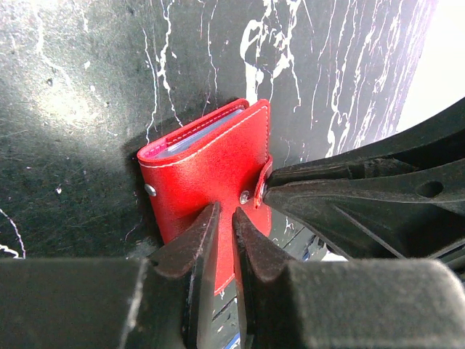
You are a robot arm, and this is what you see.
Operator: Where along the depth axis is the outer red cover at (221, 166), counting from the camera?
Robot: approx. 0.138 meters
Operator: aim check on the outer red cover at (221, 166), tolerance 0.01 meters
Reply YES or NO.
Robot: NO
